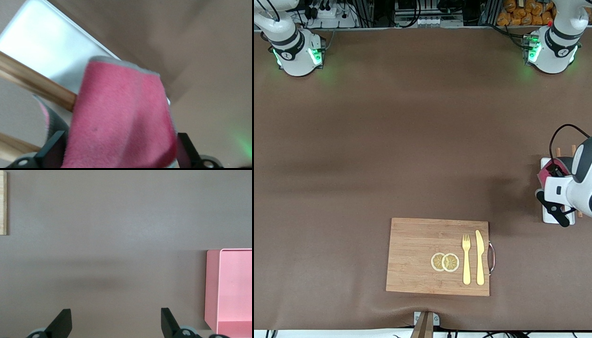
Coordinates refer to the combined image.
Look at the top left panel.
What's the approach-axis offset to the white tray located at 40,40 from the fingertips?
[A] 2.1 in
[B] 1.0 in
A

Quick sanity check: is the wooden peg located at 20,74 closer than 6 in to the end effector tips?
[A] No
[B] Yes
B

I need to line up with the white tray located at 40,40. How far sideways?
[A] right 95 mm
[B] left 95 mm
B

